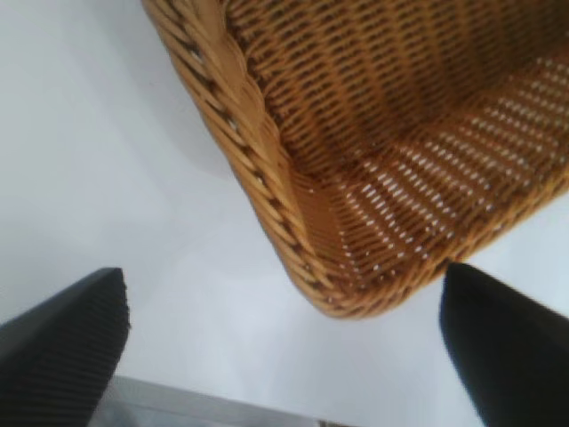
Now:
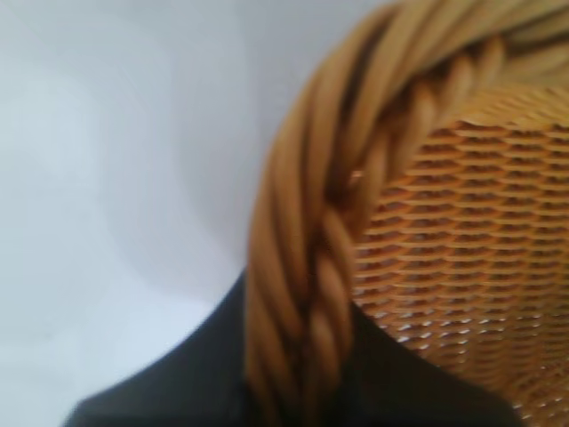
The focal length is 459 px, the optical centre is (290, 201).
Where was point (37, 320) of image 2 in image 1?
[115, 116]
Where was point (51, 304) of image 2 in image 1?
[120, 100]
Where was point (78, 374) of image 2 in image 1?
[159, 158]
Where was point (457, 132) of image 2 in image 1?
out of view
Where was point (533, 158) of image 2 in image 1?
out of view
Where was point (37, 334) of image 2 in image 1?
[119, 128]
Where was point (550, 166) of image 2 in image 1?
out of view
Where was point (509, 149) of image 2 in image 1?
out of view
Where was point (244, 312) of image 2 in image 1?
on the gripper
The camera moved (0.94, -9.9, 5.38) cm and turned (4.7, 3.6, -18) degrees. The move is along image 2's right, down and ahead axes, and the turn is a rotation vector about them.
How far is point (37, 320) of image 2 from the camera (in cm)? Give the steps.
In image 1: (115, 116)
Lens distortion: small
Without the rotation = (115, 116) rotated by (-4.7, -3.6, 18) degrees = (114, 98)
Parallax in y = 98 - 320 = -222 px
Pixels from centre = 98 - 201 = -103 px
Depth = (focal length × move down - pixels from centre × move ahead) / parallax = (459 × (-9.9) - (-103) × 5.38) / (-222) = (-4544.1 - (-554.14)) / (-222) = -3989.96 / (-222) = 18.0 cm
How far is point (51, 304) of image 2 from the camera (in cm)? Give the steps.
In image 1: (120, 100)
Lens distortion: small
Without the rotation = (120, 100) rotated by (-4.7, -3.6, 18) degrees = (125, 84)
Parallax in y = 84 - 304 = -220 px
Pixels from centre = 84 - 201 = -117 px
Depth = (focal length × move down - pixels from centre × move ahead) / parallax = (459 × (-9.9) - (-117) × 5.38) / (-220) = (-4544.1 - (-629.46)) / (-220) = -3914.64 / (-220) = 17.8 cm
